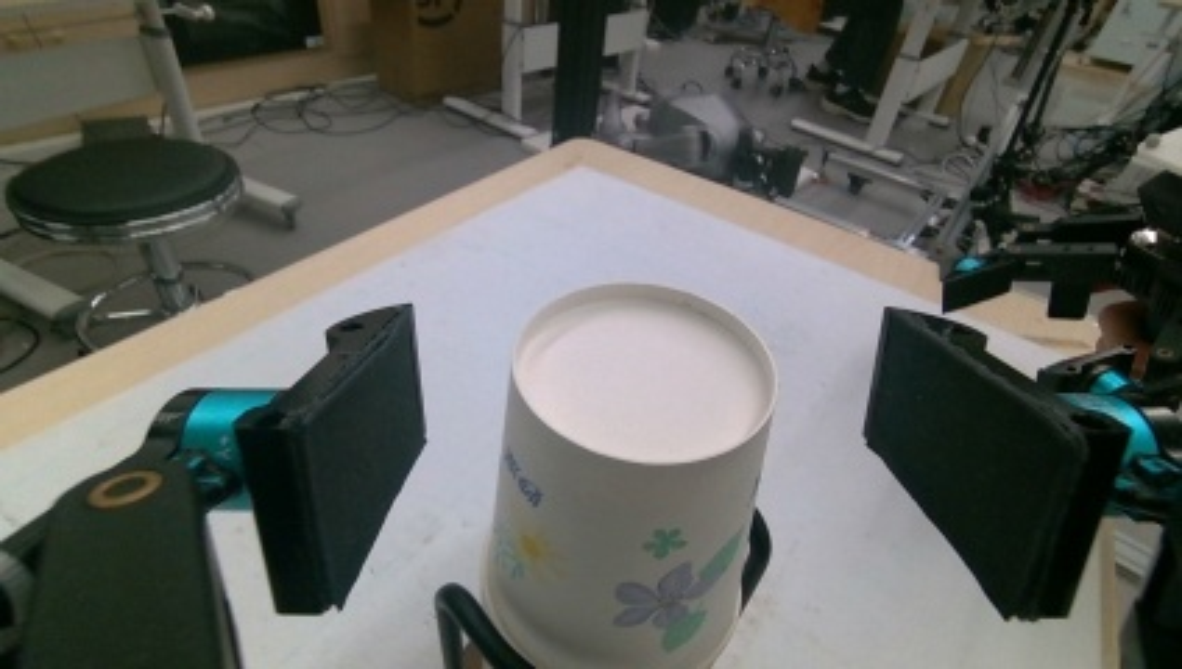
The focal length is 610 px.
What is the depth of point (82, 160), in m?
0.990
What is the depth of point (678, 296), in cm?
15.0
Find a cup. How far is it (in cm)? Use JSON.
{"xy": [642, 383], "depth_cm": 13.1}
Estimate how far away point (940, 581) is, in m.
0.311
